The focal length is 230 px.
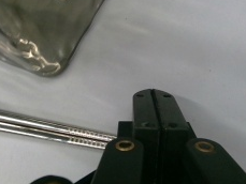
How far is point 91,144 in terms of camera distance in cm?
10.8

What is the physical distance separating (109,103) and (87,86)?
0.015m

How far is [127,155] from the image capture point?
0.208 ft

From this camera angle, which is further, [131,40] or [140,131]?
[131,40]

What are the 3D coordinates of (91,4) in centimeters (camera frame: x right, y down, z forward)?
(-1.8, -5.1, 13.6)

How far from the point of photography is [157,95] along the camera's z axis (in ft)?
0.300

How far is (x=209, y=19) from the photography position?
13.2 centimetres

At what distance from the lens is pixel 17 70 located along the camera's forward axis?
12.5cm

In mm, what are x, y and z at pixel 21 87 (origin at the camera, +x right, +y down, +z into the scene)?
(-52, -2, 121)

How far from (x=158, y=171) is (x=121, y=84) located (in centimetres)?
5.5

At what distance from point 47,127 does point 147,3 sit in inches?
3.55

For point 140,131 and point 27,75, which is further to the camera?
point 27,75

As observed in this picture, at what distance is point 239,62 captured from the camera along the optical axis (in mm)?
122

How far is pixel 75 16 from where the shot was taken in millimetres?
132

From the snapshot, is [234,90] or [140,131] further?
[234,90]

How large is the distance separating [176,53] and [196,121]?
38mm

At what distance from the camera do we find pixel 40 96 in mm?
118

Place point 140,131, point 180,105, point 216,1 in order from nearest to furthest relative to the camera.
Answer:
point 140,131 → point 180,105 → point 216,1

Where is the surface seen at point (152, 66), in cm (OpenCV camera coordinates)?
(1.5, -1.3, 12.3)

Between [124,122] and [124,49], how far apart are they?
0.169 ft

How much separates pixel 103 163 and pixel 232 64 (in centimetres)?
9.3

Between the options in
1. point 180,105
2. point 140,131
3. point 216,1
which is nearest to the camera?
point 140,131

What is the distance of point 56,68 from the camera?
0.123 meters
